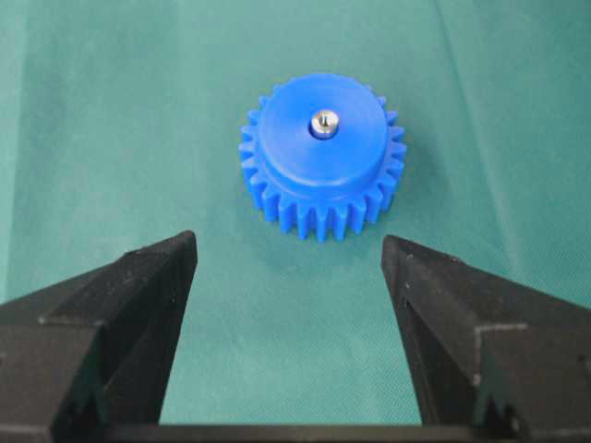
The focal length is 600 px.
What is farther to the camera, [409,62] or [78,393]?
[409,62]

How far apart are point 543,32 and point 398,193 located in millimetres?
135

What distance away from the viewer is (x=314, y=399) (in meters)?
0.270

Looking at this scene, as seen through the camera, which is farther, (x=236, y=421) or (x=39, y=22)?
(x=39, y=22)

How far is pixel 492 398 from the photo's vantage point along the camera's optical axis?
96mm

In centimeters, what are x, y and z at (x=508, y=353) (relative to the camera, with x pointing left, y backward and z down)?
(-3.3, -9.0, 1.9)

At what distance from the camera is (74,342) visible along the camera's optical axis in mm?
88

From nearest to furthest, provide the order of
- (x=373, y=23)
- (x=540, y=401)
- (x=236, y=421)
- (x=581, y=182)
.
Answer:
(x=540, y=401)
(x=236, y=421)
(x=581, y=182)
(x=373, y=23)

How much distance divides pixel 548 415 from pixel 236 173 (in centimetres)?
24.7

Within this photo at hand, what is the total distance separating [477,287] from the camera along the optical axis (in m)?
0.113

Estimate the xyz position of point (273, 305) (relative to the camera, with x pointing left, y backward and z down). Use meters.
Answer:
(0.009, -0.286, 0.036)

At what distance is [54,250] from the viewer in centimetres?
29.8

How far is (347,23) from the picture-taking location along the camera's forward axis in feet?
1.137

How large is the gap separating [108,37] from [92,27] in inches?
0.48

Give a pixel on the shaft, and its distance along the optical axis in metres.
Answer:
(323, 123), 0.269 metres

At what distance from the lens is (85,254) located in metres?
0.297

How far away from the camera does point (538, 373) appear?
3.28 inches

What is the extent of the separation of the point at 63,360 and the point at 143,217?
226mm
